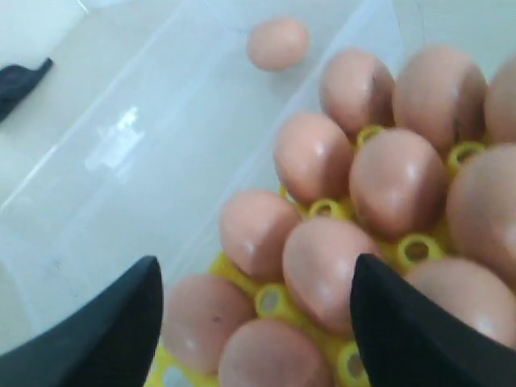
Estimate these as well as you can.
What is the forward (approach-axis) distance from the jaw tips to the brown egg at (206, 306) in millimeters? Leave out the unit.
53
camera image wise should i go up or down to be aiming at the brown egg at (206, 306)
down
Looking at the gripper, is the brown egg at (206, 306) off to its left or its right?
left
